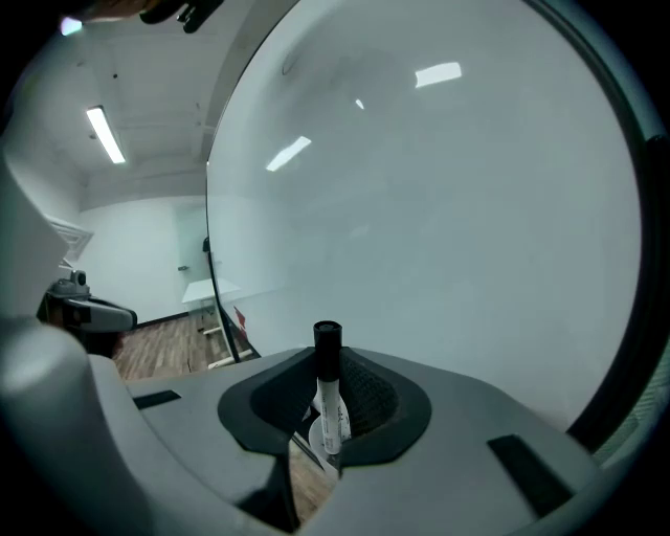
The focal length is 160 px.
Could you estimate how much farther point x=195, y=316 is from the camera than point x=444, y=254? Use a full sentence.
The distance from the camera to point x=195, y=316 exceeds that to point x=444, y=254 by 2.152 metres.

Say the depth of point x=318, y=268. Use a full sentence.
Point x=318, y=268 has a depth from the camera of 0.139 metres.

What's the z-distance of point x=299, y=127 from the camera? Use a full sentence.
Seen from the camera, point x=299, y=127 lies at a depth of 0.125 metres.

Point x=195, y=316 from point x=444, y=254, distance? Use a full sentence.
Between point x=195, y=316 and point x=444, y=254, the distance is 3.436 metres.

Which lies at the greater depth: point x=220, y=298 or point x=405, y=270? Use a full sentence.
Between point x=220, y=298 and point x=405, y=270, the greater distance from the camera belongs to point x=220, y=298.

What's the length of the vector from point x=340, y=241 to point x=405, y=270? Use a full sentence.
Measured in 3D, the distance from point x=340, y=241 to point x=405, y=270 is 0.052 metres.

Give the depth of point x=340, y=241 relative to the camera. Use a full sentence.
In this image, the depth of point x=340, y=241 is roughly 0.116 metres.

